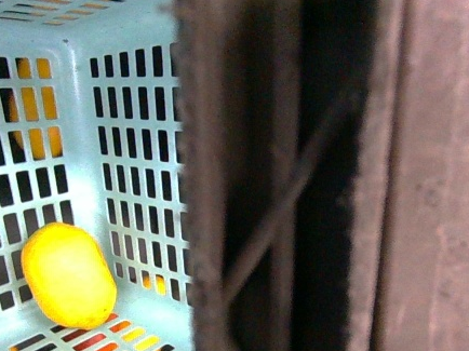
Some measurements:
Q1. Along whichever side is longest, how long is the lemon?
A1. 3.1 inches

